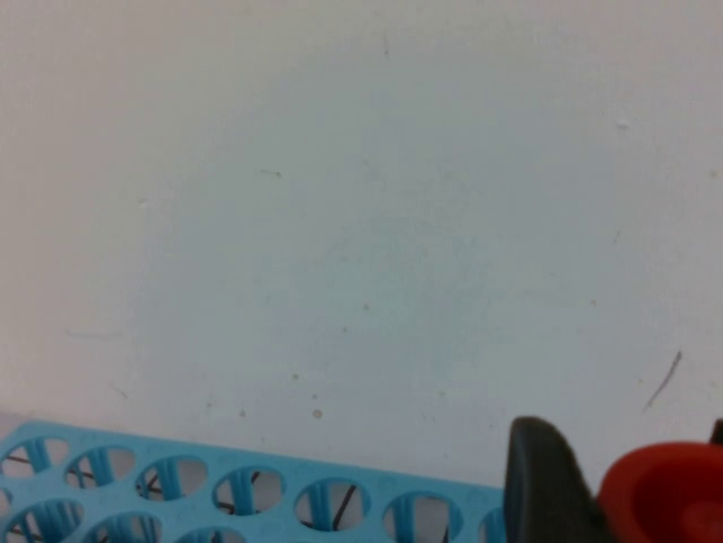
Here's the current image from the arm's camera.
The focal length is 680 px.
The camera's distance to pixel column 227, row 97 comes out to 24.9 cm.
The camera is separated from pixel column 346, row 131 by 23.9 cm.
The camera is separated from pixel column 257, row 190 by 26.0 cm.
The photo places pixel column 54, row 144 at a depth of 28.2 cm.
